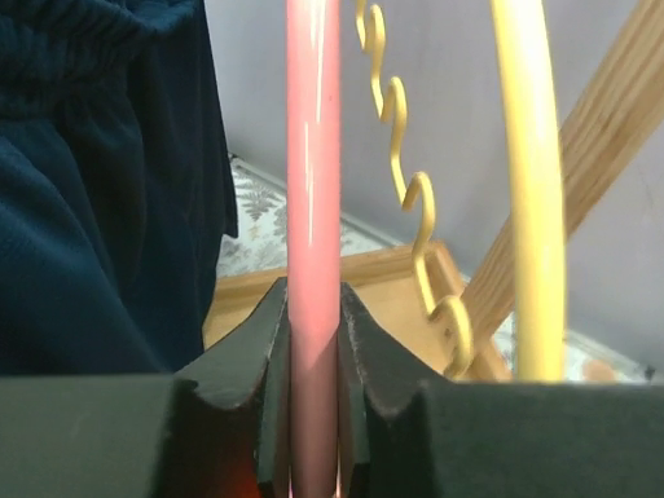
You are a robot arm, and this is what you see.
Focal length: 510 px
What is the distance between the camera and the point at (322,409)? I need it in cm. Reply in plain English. Along the camera's viewing axis, the point at (322,409) is 10.9 cm out.
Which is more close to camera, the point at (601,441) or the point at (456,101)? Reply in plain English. Of the point at (456,101) and the point at (601,441), the one nearer the lens is the point at (601,441).
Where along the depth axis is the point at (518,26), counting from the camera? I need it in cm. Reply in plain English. From where the picture was taken, the point at (518,26) is about 8.6 cm away.
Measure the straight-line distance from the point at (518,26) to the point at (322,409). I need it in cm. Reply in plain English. The point at (518,26) and the point at (322,409) sit about 8.3 cm from each other.
